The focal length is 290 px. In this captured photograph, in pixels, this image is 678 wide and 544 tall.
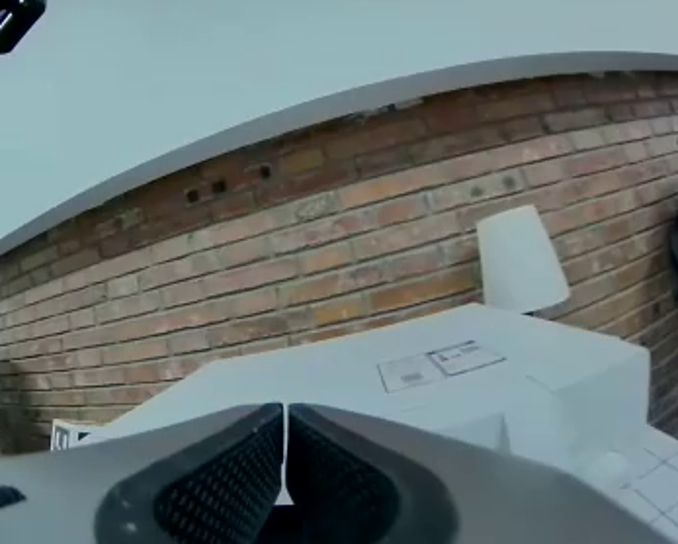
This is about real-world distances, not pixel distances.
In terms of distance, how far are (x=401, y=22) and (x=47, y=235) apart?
44.92 inches

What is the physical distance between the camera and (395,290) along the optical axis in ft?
2.088

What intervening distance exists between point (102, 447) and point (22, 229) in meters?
0.958

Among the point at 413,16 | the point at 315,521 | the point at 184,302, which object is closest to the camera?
the point at 315,521

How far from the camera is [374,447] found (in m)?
0.078

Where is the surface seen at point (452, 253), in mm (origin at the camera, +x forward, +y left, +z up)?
(635, -244, 39)

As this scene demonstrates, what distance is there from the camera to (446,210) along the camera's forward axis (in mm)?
637

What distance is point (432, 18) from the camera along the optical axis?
0.498 metres

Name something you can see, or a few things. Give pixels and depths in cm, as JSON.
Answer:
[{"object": "white lamp", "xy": [520, 259], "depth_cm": 48.7}]

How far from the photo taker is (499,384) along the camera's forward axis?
184 mm

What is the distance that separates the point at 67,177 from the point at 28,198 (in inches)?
7.13

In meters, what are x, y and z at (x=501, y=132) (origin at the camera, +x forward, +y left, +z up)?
(0.633, -0.389, 0.319)

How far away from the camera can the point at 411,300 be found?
0.636m

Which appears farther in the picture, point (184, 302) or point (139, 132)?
point (184, 302)

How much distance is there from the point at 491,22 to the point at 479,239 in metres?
0.464

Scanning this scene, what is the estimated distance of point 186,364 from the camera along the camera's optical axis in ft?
2.115

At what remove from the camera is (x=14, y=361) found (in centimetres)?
66.1

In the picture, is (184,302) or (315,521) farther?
(184,302)
